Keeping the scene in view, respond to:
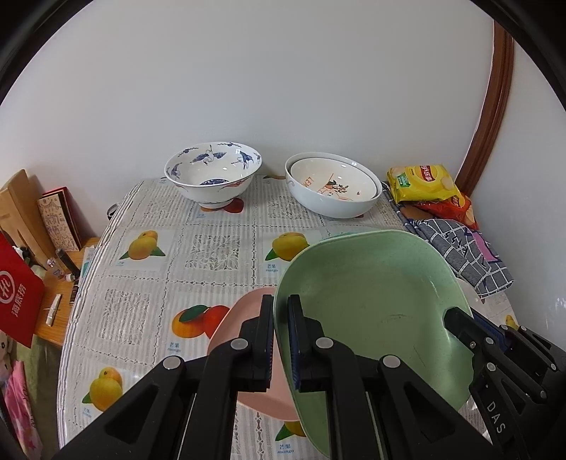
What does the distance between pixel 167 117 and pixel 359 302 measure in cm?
49.3

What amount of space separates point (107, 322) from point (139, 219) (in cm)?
21.0

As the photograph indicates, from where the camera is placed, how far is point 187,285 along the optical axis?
0.913 ft

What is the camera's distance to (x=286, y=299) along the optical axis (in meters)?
0.12

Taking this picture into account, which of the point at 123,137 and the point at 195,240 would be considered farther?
the point at 123,137

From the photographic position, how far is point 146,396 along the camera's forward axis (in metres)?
0.05

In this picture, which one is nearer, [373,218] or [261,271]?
[261,271]

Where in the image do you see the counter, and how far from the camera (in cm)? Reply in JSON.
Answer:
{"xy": [212, 254], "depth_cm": 31.8}

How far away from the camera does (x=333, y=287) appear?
0.14 meters

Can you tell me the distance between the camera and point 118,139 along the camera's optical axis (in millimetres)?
369

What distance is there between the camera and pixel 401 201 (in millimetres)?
466

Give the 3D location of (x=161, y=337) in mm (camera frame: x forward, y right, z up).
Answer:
(223, -145, -112)

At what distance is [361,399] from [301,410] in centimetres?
5.0

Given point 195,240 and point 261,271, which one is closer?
point 261,271

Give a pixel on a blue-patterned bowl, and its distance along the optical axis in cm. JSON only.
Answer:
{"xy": [214, 175], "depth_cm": 43.1}

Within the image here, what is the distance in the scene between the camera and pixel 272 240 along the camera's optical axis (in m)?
0.34

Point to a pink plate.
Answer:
(243,316)

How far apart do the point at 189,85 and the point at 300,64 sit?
9.02 inches

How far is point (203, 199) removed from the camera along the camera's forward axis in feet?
1.11

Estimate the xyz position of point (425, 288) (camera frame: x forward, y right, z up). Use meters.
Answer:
(0.141, 0.114, -0.034)
